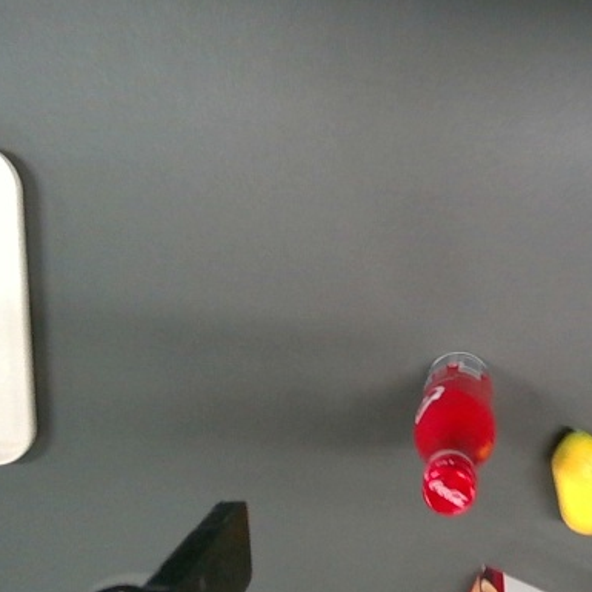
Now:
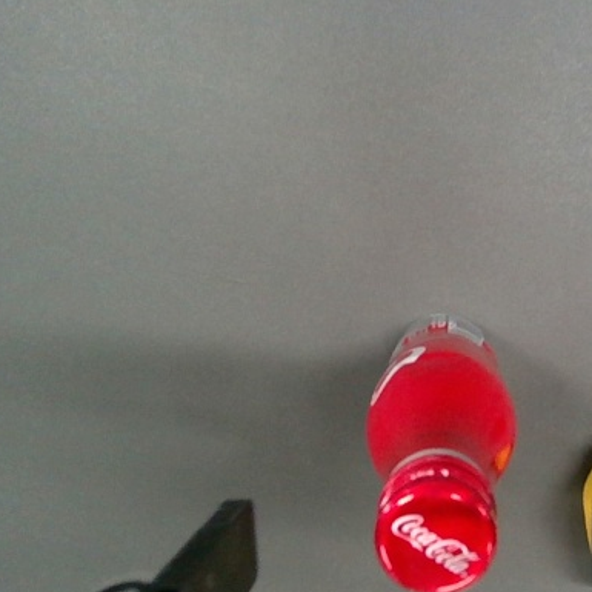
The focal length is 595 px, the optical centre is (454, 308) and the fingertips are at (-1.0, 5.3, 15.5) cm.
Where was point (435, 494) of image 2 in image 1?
[448, 473]
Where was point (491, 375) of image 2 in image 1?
[481, 404]
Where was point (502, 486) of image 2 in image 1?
[487, 466]
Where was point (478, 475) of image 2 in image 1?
[469, 464]
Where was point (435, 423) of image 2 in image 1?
[449, 435]
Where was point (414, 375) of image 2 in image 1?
[438, 407]
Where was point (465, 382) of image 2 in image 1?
[464, 410]
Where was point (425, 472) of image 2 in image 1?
[443, 462]
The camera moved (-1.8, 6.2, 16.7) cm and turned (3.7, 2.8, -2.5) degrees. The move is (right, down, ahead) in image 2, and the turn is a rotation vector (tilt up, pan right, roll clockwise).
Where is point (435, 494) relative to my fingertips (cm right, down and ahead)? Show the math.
Same point in image 1: (448, 473)
Lens distortion: small
With the camera's turn undone = (448, 473) rotated by (-3.7, -2.8, 2.5) degrees = (410, 514)
Parallax in x = 410 - 435 = -25 px
Pixels from centre = 410 - 454 = -44 px
Depth = (focal length * move right - pixels from centre * move ahead) / parallax = (595 * (-1.8) - (-44) * 16.7) / (-25) = (-1071 - (-734.8)) / (-25) = -336.2 / (-25) = 13.4 cm
Right of the camera = (x - centre x) * depth / focal length = (435 - 454) * 13.4 / 595 = -0.4 cm
Down from the camera = (y - centre y) * depth / focal length = (494 - 308) * 13.4 / 595 = 4.2 cm
From the fingertips = (right, down, depth) - fingertips = (-0.4, 4.2, 13.4) - (-1.0, 5.3, 15.5) = (0.6, -1.1, -2.1) cm
If I closed now, would that point be between the fingertips? maybe
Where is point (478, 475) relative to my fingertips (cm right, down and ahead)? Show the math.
Same point in image 1: (469, 464)
Lens distortion: small
With the camera's turn undone = (469, 464) rotated by (-3.7, -2.8, 2.5) degrees = (432, 506)
Parallax in x = 432 - 478 = -46 px
Pixels from centre = 432 - 454 = -22 px
Depth = (focal length * move right - pixels from centre * move ahead) / parallax = (595 * (-1.8) - (-22) * 16.7) / (-46) = (-1071 - (-367.4)) / (-46) = -703.6 / (-46) = 15.3 cm
Right of the camera = (x - centre x) * depth / focal length = (478 - 454) * 15.3 / 595 = 0.6 cm
Down from the camera = (y - centre y) * depth / focal length = (475 - 308) * 15.3 / 595 = 4.3 cm
From the fingertips = (right, down, depth) - fingertips = (0.6, 4.3, 15.3) - (-1.0, 5.3, 15.5) = (1.6, -1.0, -0.2) cm
If I closed now, would that point be between the fingertips? yes
